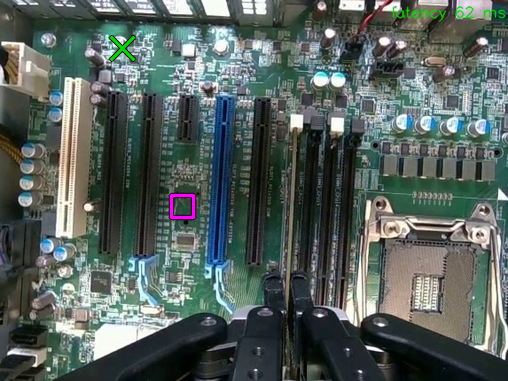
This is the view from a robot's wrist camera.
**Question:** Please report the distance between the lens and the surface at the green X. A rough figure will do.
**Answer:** Approximately 8 inches.

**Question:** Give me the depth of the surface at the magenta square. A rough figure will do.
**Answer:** Around 8 inches.

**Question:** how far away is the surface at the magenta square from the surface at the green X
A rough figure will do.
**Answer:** Around 4 inches, point to point.

